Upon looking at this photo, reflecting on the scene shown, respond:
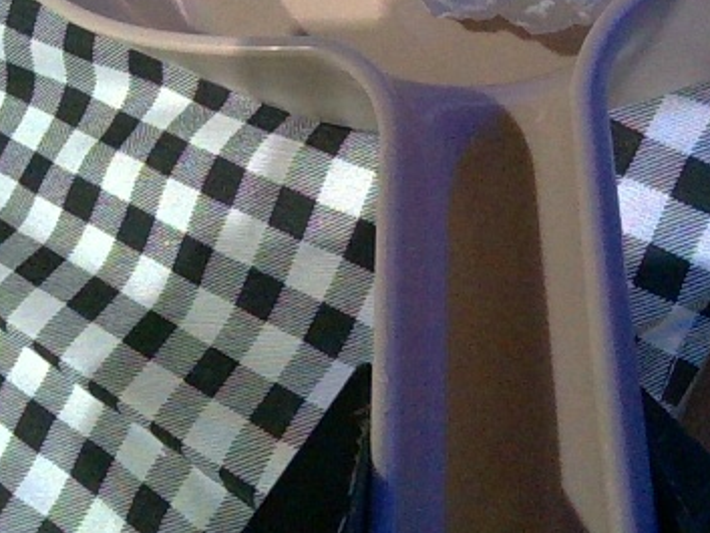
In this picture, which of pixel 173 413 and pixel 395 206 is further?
pixel 173 413

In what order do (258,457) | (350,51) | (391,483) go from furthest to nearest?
(258,457) → (350,51) → (391,483)

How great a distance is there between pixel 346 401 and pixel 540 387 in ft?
0.073

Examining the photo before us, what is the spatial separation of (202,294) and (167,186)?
3.1 centimetres

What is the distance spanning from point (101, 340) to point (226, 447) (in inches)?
1.78

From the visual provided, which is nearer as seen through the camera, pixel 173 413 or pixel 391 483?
pixel 391 483

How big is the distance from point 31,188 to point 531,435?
0.178 metres

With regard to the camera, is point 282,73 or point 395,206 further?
point 282,73

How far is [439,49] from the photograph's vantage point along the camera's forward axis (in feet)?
0.565

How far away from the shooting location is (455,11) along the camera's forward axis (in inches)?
6.67

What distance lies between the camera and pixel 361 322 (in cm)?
17.9

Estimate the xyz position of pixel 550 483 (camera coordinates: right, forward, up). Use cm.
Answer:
(2.2, 8.9, -2.4)

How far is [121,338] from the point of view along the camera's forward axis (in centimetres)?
20.2

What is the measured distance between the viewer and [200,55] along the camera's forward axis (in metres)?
0.118

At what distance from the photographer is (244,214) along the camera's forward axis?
0.643 ft

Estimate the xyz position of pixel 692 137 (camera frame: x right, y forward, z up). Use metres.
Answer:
(0.071, 0.162, 0.027)

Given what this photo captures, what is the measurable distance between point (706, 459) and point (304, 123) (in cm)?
13.3

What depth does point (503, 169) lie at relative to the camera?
0.335 feet

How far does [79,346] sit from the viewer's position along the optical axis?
206 mm

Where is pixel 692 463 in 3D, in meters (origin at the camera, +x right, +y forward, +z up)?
(0.034, 0.079, -0.020)

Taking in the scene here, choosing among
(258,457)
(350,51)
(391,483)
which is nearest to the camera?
(391,483)

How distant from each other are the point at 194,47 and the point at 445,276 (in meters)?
0.051

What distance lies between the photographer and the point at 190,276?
19.9cm
